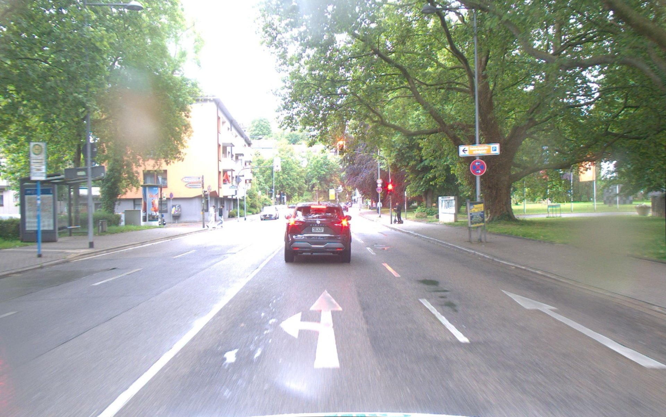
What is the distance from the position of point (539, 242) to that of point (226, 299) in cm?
1416

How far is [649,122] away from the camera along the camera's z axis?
27.1 metres

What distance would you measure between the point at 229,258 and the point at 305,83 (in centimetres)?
1724

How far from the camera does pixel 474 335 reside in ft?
22.0

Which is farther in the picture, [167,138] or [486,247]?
[167,138]

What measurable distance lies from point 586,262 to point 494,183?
18673 millimetres

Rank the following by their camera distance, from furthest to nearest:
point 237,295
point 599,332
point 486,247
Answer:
point 486,247 > point 237,295 > point 599,332

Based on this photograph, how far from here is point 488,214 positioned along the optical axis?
107 ft

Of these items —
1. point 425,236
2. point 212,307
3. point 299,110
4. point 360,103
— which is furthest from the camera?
point 299,110

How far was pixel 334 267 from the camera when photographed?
14.4m

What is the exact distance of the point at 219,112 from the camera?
59.4 meters

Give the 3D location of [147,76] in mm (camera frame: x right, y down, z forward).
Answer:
(-9024, -5757, 26427)

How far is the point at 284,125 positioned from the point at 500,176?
41.6 feet

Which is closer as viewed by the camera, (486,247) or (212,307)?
(212,307)

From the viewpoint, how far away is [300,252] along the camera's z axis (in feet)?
48.5

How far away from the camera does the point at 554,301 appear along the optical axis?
29.7 feet

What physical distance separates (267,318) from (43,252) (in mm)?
14570

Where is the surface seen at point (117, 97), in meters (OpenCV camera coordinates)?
(-11.37, -5.25, 28.82)

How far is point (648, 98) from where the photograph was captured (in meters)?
25.0

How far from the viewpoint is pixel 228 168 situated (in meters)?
61.9

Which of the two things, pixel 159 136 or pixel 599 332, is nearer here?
pixel 599 332

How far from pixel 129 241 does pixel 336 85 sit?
16.8 m

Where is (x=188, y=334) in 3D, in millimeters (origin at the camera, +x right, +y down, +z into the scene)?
(-1831, 1502, 6818)
